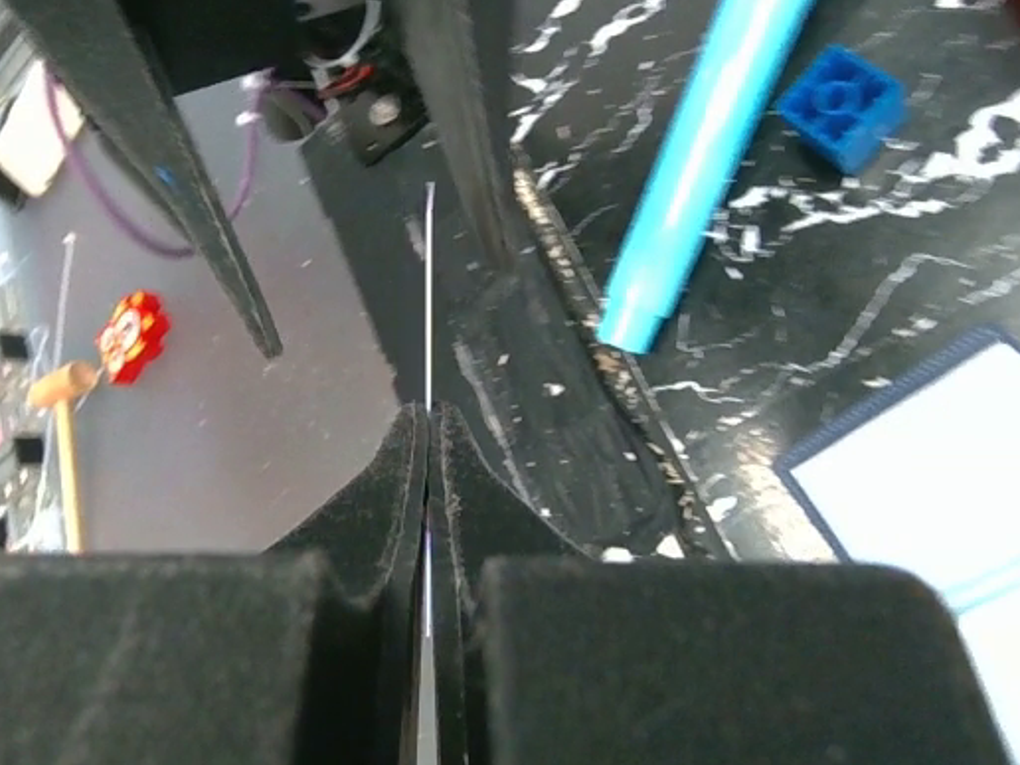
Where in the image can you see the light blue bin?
I don't see the light blue bin anywhere in the frame.
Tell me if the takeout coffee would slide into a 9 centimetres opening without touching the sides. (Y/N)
I'd need a view that shows the takeout coffee, and this one doesn't.
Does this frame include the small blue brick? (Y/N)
Y
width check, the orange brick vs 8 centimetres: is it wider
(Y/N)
The camera can't see the orange brick from here.
